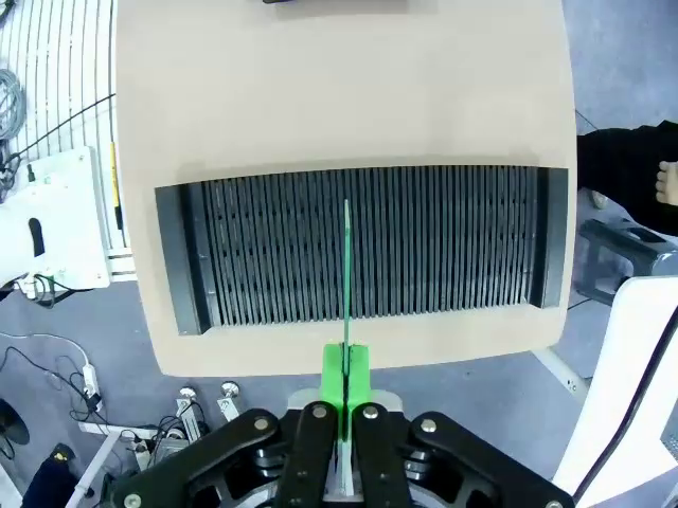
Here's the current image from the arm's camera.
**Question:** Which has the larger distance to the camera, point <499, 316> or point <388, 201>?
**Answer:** That's point <499, 316>.

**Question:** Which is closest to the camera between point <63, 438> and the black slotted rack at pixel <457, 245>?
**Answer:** The black slotted rack at pixel <457, 245>.

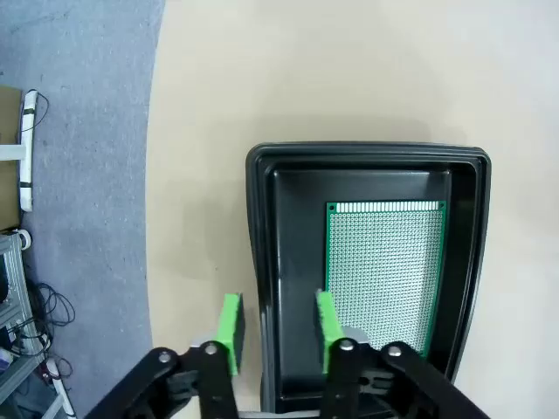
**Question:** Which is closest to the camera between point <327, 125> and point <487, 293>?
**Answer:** Point <327, 125>.

